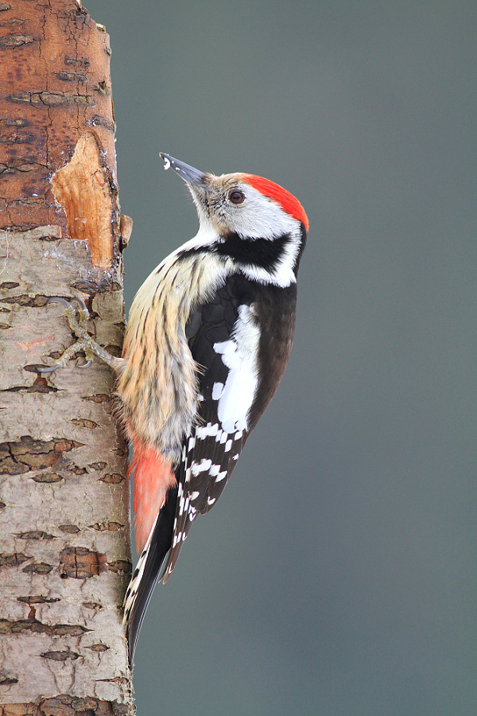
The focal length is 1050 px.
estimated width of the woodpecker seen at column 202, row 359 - 0.08 metres.
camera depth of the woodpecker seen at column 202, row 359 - 0.39 metres.
